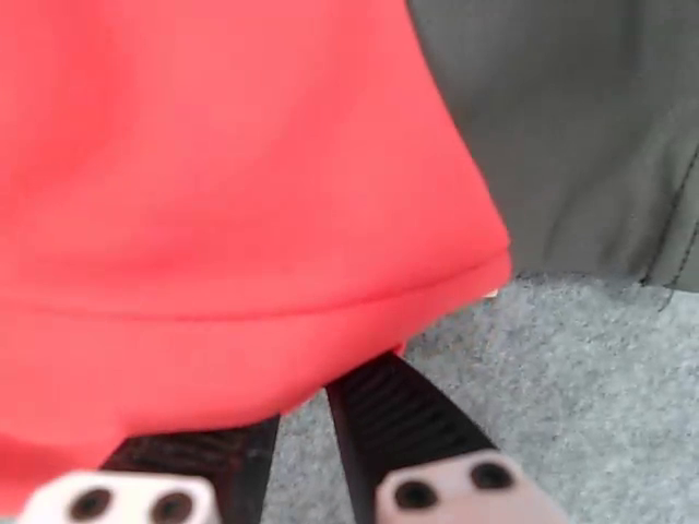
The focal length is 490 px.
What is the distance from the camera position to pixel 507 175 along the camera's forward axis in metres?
0.129

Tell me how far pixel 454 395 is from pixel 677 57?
11.3 centimetres

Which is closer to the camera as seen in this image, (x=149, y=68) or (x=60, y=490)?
(x=60, y=490)

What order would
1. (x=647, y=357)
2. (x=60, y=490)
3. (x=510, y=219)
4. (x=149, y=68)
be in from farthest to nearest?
(x=647, y=357), (x=510, y=219), (x=149, y=68), (x=60, y=490)

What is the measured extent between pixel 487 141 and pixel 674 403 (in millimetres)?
120

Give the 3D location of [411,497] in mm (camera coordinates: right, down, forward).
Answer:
(10, 36, 75)

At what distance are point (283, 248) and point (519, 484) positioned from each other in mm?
65

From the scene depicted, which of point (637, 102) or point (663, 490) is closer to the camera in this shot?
point (637, 102)

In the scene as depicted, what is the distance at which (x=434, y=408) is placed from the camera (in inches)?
3.69

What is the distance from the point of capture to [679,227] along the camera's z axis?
143 mm

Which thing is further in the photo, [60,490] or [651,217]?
[651,217]

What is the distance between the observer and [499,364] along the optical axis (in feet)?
0.493

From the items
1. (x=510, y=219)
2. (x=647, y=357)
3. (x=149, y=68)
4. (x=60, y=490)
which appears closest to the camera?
(x=60, y=490)

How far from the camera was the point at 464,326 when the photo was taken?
145 millimetres

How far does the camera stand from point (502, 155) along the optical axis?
0.419 feet

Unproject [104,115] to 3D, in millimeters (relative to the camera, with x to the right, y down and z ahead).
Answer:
(-48, -28, 101)

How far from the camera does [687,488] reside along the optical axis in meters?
0.183

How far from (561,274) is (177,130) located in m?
0.113

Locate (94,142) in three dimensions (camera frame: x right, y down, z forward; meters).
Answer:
(-0.050, -0.023, 0.101)

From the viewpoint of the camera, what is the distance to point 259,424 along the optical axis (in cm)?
9.6

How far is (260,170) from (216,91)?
0.018 meters

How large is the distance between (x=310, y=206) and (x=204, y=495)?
2.44 inches

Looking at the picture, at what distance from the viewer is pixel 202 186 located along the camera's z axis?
0.348 ft
